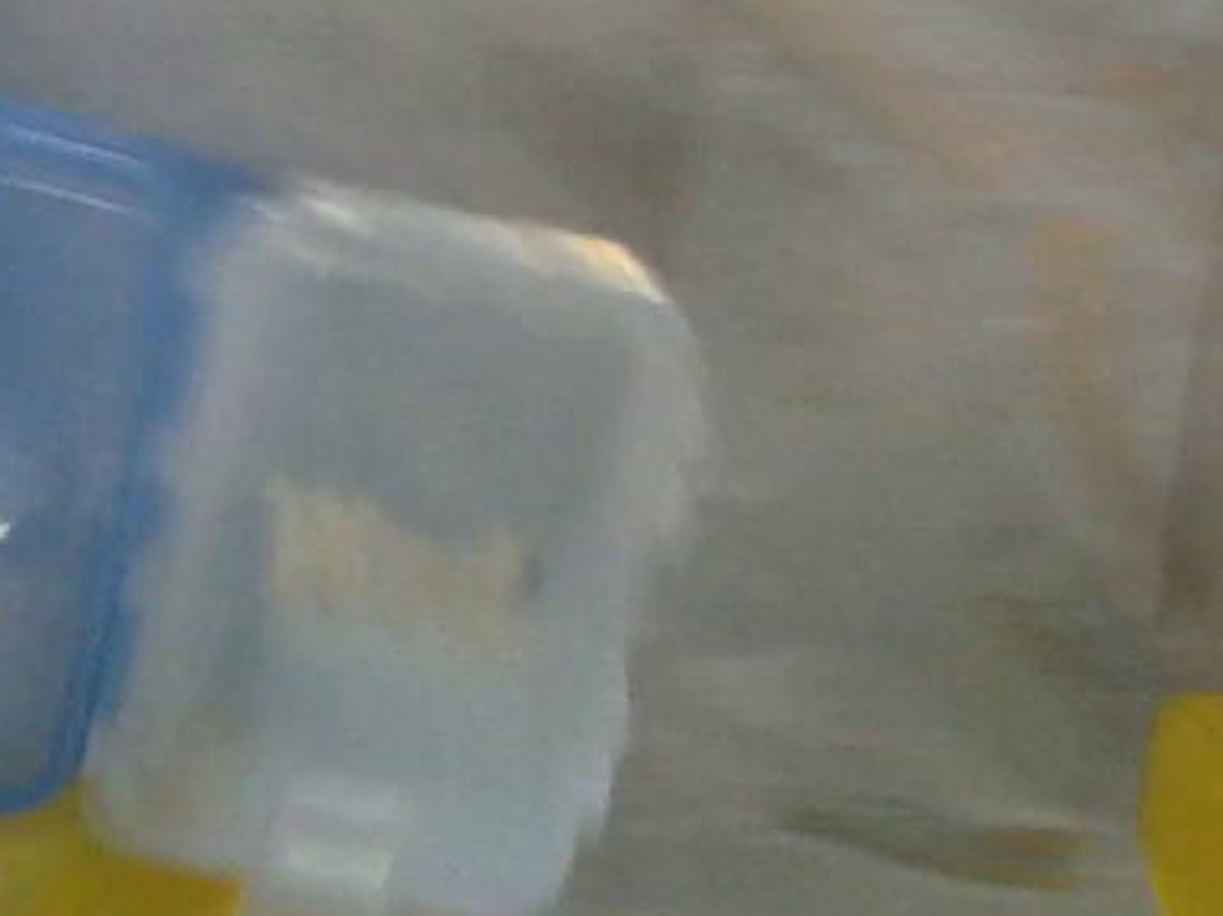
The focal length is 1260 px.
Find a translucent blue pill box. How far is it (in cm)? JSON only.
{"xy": [75, 437], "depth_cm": 8.0}
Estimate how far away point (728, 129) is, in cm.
9.2
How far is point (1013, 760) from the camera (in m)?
0.099
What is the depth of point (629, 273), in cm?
9.2
